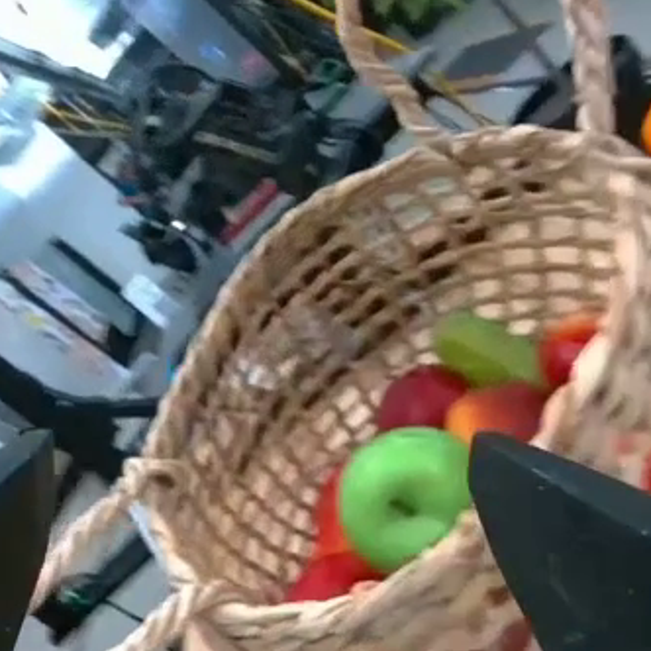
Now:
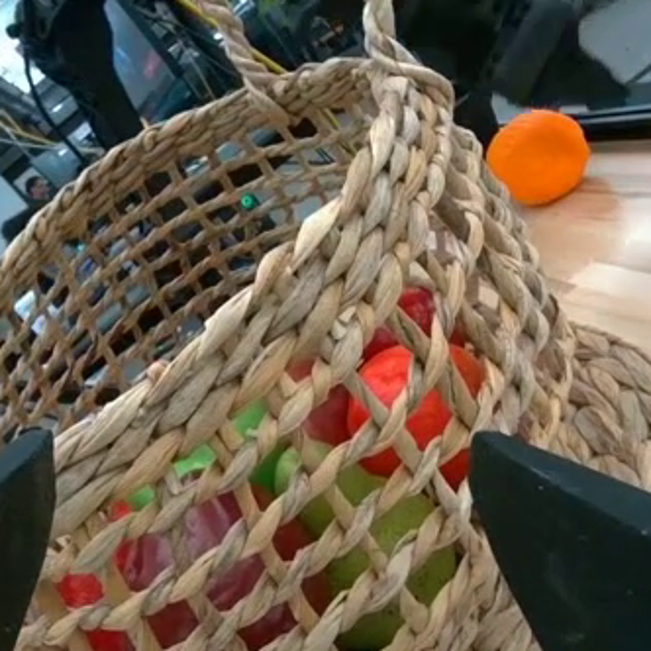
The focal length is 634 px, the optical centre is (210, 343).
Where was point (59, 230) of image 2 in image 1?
[245, 296]
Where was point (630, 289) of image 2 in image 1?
out of view
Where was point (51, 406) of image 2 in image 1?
[253, 452]
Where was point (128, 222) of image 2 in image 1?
[301, 273]
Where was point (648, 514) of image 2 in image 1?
on the gripper
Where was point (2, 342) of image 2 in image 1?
[209, 406]
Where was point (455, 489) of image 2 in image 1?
out of view
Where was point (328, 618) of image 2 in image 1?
out of view
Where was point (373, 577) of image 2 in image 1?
out of view
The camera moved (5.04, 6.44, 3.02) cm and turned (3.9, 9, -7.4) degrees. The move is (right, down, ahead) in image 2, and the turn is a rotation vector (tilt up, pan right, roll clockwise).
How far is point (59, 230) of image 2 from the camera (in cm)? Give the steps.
In image 1: (245, 296)
Lens distortion: small
Corrected for the turn = (245, 296) rotated by (-3.9, -9, 7.4) degrees = (148, 338)
Shift in y = 338 - 230 = 108 px
Pixels from centre = 338 - 343 = -5 px
Depth = (focal length · move down - pixels from centre · move ahead) / shift = (634 · 6.44 - (-5) · 3.02) / 108 = (4082.96 - (-15.1)) / 108 = 4098.06 / 108 = 37.9 cm
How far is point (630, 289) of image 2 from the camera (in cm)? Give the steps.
In image 1: out of view, so can't triangulate
Estimated depth ≈ 36.7 cm
